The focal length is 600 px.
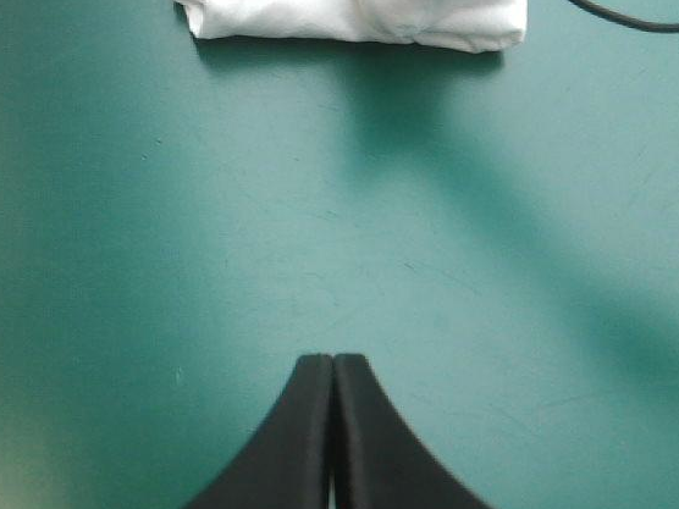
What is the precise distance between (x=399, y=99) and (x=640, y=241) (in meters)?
0.175

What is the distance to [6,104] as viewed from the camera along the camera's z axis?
1.175 ft

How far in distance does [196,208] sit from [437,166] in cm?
15.2

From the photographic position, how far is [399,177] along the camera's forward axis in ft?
1.232

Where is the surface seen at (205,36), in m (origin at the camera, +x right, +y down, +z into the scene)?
(-0.085, -0.140, 0.383)

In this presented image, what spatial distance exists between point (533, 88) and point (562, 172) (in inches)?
2.44

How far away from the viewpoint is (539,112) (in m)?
0.400

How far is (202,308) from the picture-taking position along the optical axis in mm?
340

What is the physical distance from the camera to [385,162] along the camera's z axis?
0.377 metres

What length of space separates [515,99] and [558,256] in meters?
0.109

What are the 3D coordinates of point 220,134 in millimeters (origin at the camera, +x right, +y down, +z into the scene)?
(-73, -74, 370)

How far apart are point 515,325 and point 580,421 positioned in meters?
0.063

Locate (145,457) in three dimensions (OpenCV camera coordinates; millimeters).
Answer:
(-100, 105, 317)

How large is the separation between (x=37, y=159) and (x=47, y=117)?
2.7 centimetres

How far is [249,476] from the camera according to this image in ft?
0.249

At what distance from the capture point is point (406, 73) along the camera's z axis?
396 millimetres

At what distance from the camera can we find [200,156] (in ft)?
1.195

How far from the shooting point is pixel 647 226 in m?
0.387
